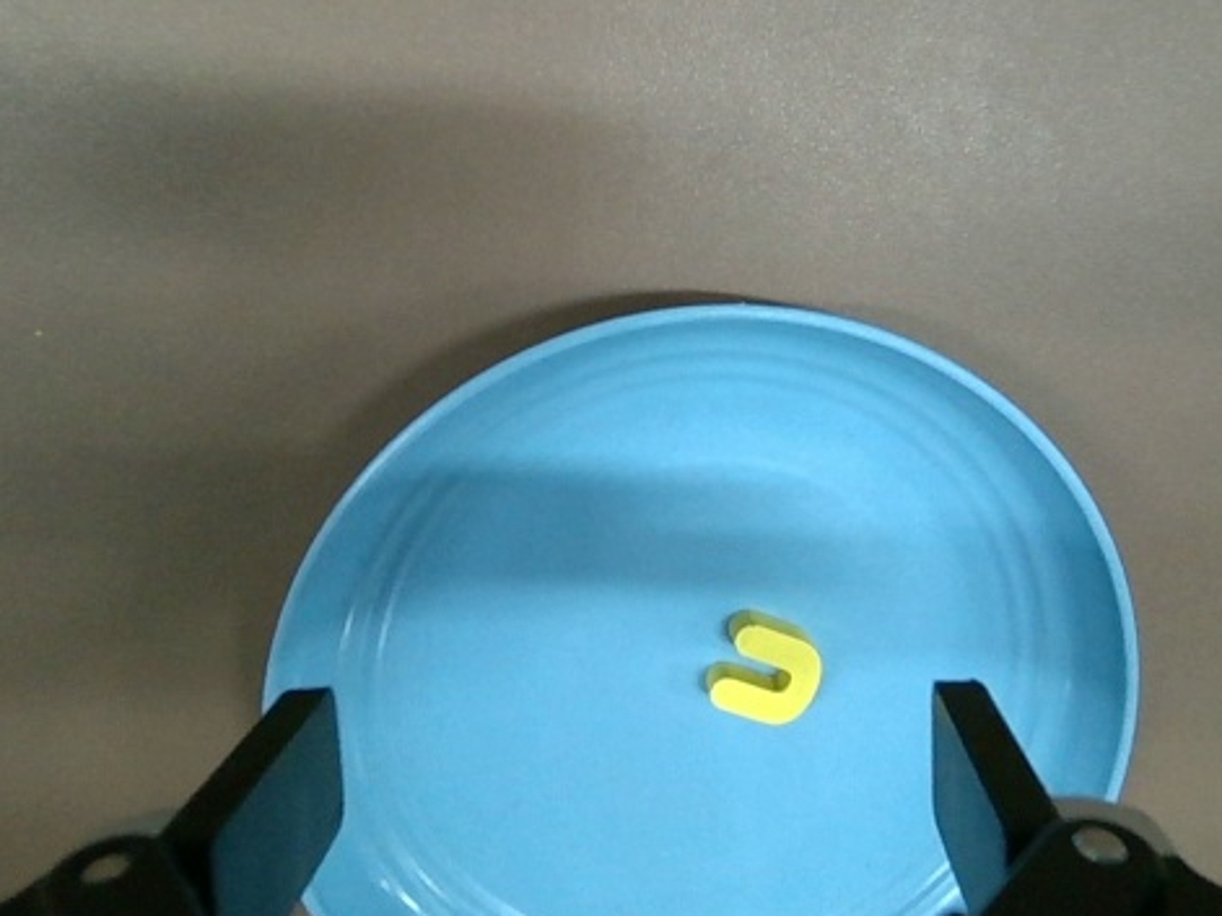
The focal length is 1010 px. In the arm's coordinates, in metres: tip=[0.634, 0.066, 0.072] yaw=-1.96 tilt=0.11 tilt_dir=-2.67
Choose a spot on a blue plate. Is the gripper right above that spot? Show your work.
Blue plate: pixel (517, 598)
Going straight down, the gripper lands at: (628, 531)
Offset right in the image ≈ -0.026 m
Offset up in the image ≈ -0.015 m
Image right, in the arm's axes = (cos(yaw), sin(yaw)) = (cos(-1.96), sin(-1.96)) = (-0.379, -0.925)
Image up, in the arm's axes = (-sin(yaw), cos(yaw)) = (0.925, -0.379)
Move = offset right × image right + offset up × image up = -0.026 × (-0.379, -0.925) + (-0.015) × (0.925, -0.379) = (-0.004, 0.030) m
Goal = tip + move = (0.634, 0.066) + (-0.004, 0.030) = (0.630, 0.096) m
Distance to move = √((-0.004)² + 0.030²) = 0.030 m
Lined up (within 0.02 m)? 0.030 ≥ 0.02, so no
